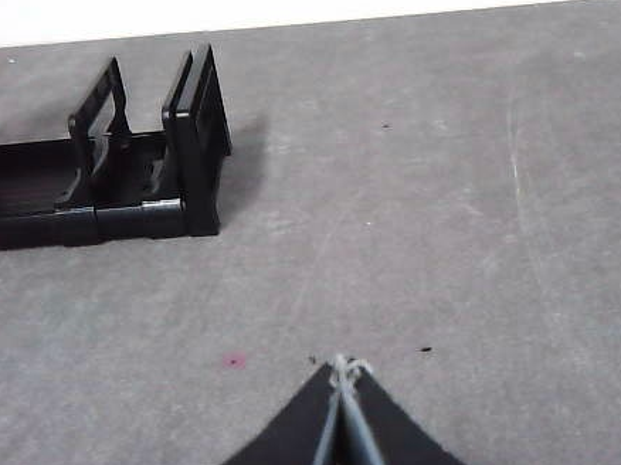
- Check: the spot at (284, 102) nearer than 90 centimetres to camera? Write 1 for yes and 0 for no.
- 1
